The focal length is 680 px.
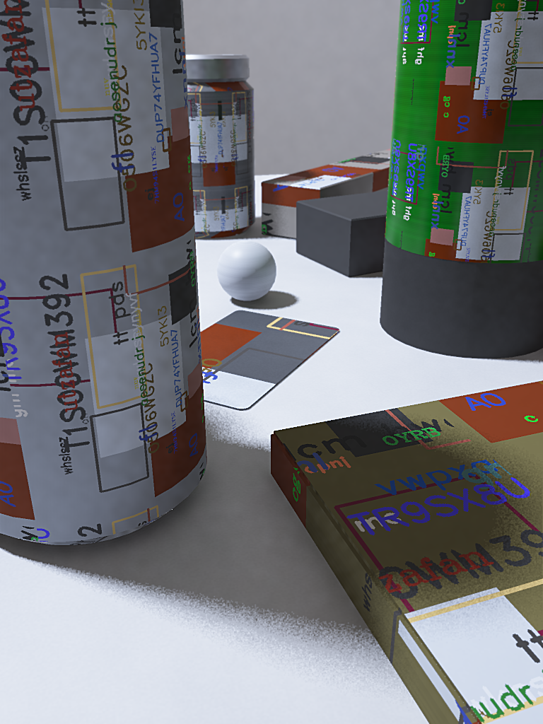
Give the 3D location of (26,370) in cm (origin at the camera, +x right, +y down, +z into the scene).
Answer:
(-5.3, 0.2, 14.6)

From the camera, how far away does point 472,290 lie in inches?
10.43

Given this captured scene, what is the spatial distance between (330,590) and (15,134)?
0.118 metres

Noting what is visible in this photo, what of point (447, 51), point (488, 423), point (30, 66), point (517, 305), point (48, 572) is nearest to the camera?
point (30, 66)

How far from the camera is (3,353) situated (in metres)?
0.145

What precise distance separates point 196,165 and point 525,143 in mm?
238

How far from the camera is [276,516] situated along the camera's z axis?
18.4 centimetres

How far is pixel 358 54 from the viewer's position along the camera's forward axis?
2630mm

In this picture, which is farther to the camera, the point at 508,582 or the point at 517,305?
the point at 517,305

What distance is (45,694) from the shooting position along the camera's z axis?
13.3 cm

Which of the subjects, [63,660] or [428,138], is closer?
[63,660]

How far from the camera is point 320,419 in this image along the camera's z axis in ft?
0.760

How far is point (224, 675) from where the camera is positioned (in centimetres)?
13.7

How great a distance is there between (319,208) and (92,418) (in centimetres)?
26.3

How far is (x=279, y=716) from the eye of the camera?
12.8 cm

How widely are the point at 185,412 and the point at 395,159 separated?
0.510 ft

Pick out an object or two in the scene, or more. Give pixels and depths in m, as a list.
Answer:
- jar [221, 143]: 0.426 m
- ball [247, 270]: 0.323 m

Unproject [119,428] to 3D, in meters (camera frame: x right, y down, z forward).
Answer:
(-0.035, 0.015, 0.158)
